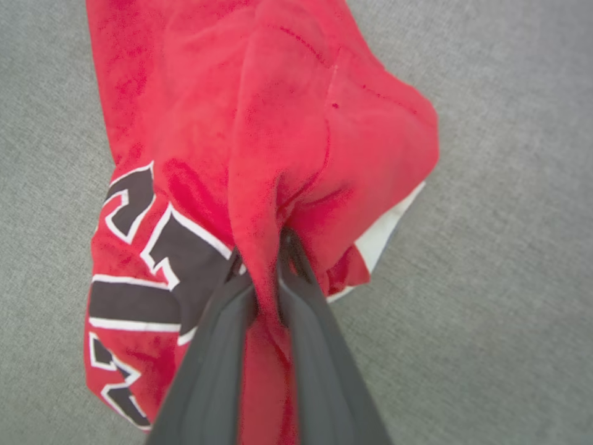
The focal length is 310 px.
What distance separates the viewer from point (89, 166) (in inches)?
5.99

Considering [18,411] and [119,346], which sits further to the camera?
[18,411]

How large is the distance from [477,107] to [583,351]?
0.408 feet

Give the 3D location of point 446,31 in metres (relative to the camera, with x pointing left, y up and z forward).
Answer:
(-0.083, 0.106, 0.172)

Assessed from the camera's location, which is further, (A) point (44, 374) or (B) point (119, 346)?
(A) point (44, 374)

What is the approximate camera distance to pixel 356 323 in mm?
142

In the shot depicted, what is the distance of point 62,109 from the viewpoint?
0.515 ft

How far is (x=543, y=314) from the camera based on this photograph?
145mm

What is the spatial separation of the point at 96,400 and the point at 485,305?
196mm

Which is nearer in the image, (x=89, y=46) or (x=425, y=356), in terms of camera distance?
(x=425, y=356)

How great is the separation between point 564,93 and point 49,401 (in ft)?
1.051

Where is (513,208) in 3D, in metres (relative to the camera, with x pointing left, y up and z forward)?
(-0.103, 0.007, 0.153)

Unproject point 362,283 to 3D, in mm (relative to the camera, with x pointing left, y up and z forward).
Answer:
(-30, -28, 144)

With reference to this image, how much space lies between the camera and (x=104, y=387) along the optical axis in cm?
10.4

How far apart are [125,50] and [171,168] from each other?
0.106 m

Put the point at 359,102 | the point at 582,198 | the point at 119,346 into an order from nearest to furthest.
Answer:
the point at 119,346 → the point at 359,102 → the point at 582,198

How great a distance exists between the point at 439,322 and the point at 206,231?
4.43 inches

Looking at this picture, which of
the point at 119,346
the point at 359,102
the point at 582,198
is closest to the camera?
the point at 119,346

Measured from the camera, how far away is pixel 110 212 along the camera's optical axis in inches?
4.50

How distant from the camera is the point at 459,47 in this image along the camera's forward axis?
0.557 ft

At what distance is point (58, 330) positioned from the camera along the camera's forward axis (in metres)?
0.146

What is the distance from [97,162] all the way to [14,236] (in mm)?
64

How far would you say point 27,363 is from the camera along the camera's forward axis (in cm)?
14.6
